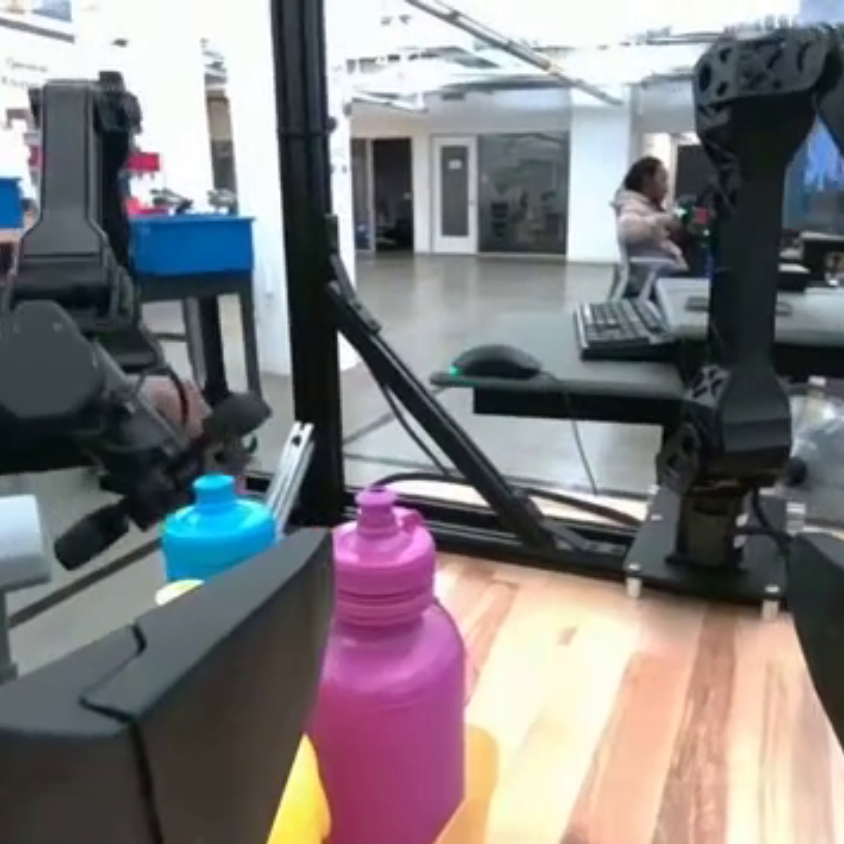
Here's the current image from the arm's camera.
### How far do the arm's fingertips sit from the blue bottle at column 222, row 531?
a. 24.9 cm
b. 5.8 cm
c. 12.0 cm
a

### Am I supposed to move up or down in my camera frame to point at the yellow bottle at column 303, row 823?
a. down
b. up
a

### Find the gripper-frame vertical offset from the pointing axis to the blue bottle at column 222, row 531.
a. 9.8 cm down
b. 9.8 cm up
a

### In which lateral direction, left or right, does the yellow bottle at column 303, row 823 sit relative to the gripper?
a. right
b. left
b

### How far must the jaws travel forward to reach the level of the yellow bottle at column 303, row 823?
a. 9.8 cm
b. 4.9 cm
a

